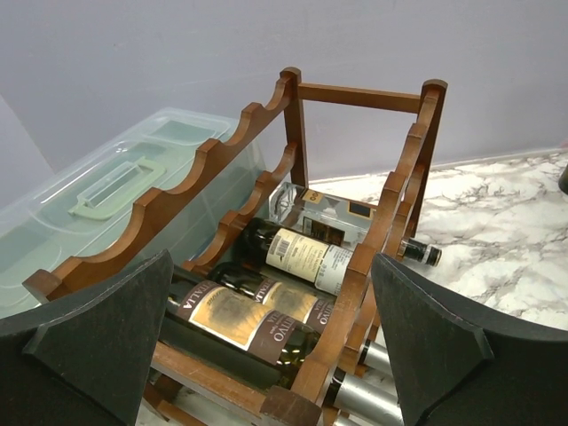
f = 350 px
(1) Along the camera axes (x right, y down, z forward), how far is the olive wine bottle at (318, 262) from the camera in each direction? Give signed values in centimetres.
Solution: 4.4, 6.3, 48.6
